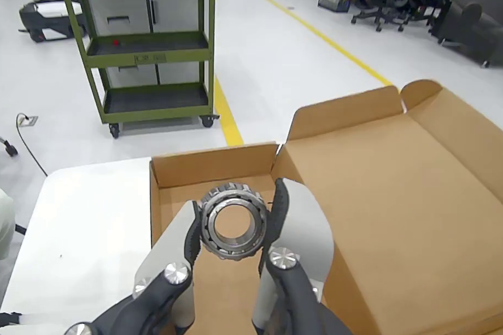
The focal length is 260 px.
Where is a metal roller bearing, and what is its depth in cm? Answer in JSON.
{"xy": [230, 193], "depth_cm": 12.8}
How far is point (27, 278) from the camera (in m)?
0.36
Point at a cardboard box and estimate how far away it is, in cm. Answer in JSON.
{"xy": [456, 235], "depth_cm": 27.0}
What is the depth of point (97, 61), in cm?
123.1
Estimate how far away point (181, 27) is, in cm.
145.9
